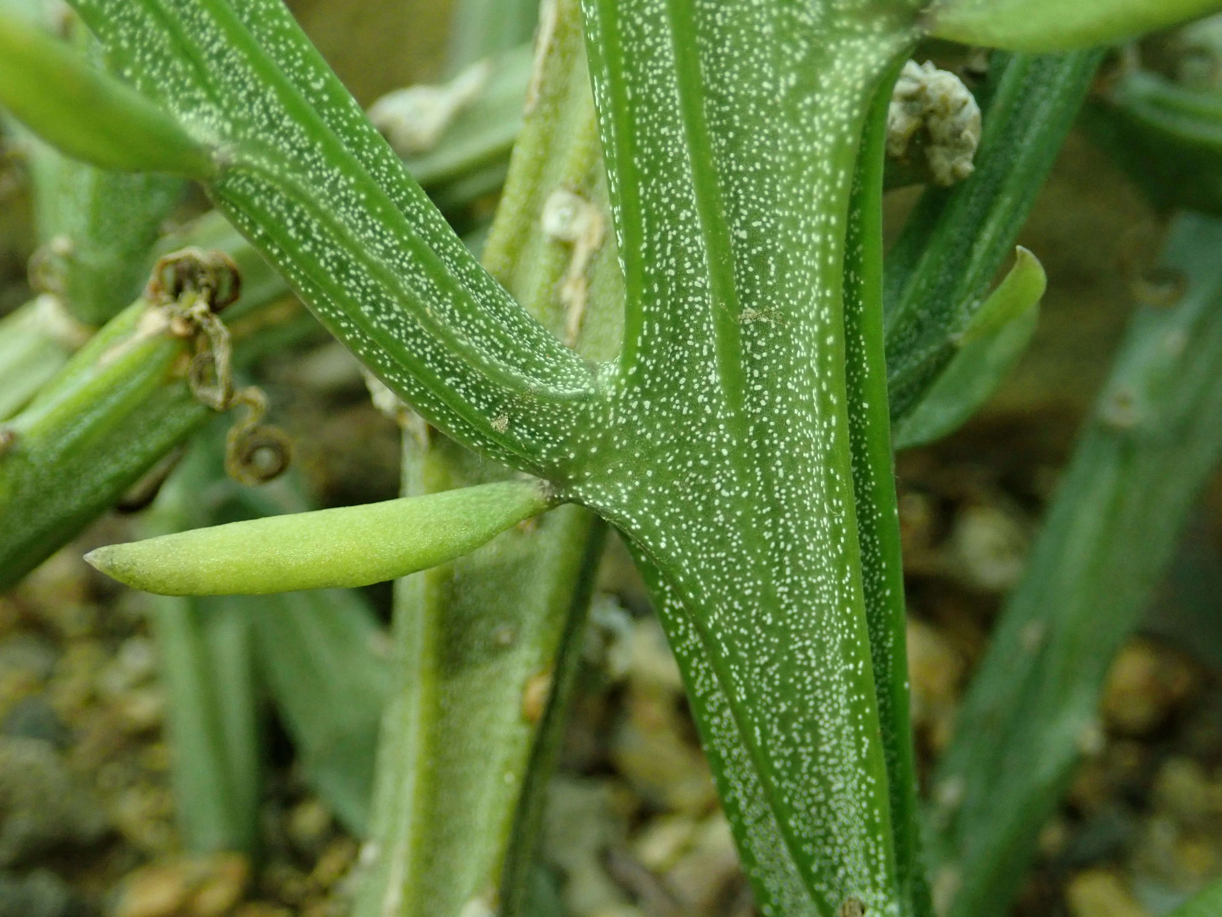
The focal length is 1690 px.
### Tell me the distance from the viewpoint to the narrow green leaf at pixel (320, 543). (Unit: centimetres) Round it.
9 centimetres

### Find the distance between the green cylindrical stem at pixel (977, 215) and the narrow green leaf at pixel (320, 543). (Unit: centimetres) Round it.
5 centimetres

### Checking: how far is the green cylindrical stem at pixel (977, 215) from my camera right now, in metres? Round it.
0.11 metres

